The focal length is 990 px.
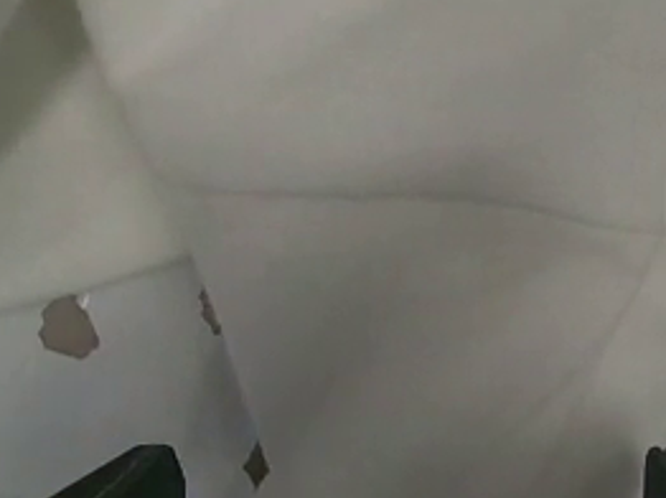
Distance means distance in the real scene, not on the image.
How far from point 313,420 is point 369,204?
34 millimetres

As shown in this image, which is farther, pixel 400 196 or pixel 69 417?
pixel 69 417

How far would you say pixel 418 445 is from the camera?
0.148 meters

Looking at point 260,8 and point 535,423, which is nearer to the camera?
point 260,8

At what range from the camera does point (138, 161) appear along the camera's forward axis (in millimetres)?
156

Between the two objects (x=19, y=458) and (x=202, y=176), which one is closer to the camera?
(x=202, y=176)

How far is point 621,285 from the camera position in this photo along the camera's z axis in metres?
0.142

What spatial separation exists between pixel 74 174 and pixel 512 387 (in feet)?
0.240

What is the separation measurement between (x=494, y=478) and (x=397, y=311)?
0.036 metres

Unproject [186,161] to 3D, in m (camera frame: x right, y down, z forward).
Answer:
(-0.018, -0.011, 0.132)

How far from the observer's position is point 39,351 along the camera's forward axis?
161mm

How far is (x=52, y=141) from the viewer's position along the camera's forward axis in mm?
155

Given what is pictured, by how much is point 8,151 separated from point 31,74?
0.039ft

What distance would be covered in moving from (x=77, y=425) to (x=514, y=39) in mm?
92

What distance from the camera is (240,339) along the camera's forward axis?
14.0 cm

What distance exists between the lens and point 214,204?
0.433 feet

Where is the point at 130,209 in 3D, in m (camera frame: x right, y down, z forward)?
(-0.030, -0.006, 0.157)

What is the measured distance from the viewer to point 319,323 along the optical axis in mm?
137

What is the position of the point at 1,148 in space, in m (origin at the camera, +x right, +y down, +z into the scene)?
(-0.048, -0.015, 0.155)

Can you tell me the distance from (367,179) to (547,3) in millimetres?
33

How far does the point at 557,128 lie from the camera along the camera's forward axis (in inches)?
5.22
